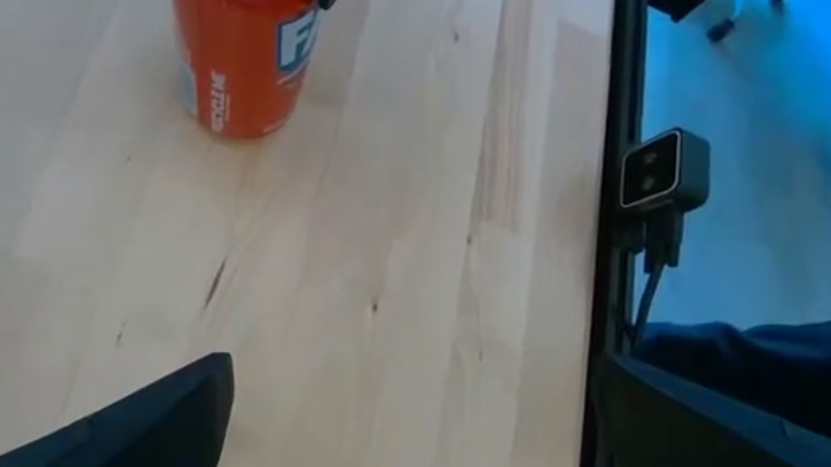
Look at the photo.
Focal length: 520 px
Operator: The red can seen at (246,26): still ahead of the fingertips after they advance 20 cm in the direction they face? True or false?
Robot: false
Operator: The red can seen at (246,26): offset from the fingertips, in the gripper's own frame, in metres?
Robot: left: 0.058 m, up: 0.082 m, forward: 0.141 m
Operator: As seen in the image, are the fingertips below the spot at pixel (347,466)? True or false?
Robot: false
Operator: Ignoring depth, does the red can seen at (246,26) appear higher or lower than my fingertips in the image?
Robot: higher
